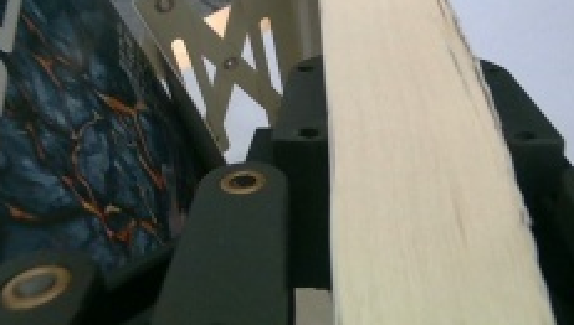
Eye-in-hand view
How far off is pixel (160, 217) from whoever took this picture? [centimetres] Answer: 21.6
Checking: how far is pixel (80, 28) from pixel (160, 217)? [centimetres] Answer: 7.6
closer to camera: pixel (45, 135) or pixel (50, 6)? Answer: pixel (45, 135)
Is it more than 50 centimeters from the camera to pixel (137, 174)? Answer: no
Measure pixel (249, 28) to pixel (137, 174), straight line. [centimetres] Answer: 12.1
